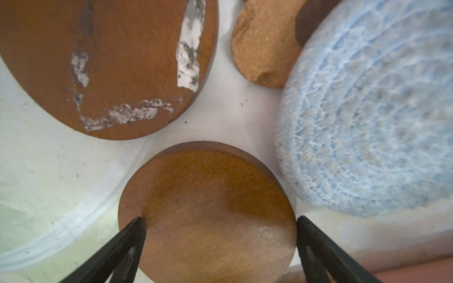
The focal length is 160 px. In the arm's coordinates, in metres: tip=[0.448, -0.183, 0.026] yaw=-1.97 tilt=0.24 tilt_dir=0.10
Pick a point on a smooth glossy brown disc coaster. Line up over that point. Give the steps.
Smooth glossy brown disc coaster: pixel (208, 216)
Going straight down, the gripper lands at: (219, 228)
Error right in the image ≈ -0.006 m
Error up in the image ≈ 0.008 m
Image right, in the arm's axes = (cos(yaw), sin(yaw)) = (cos(-1.97), sin(-1.97)) = (-0.389, -0.921)
Image up, in the arm's axes = (-sin(yaw), cos(yaw)) = (0.921, -0.389)
Move = error right * image right + error up * image up = -0.006 * (-0.389, -0.921) + 0.008 * (0.921, -0.389) = (0.010, 0.002) m
Target = tip + move = (0.448, -0.183) + (0.010, 0.002) = (0.458, -0.181) m
Distance to move = sqrt(0.010^2 + 0.002^2) = 0.010 m
Lined up already (within 0.02 m)? 0.010 < 0.02, so yes
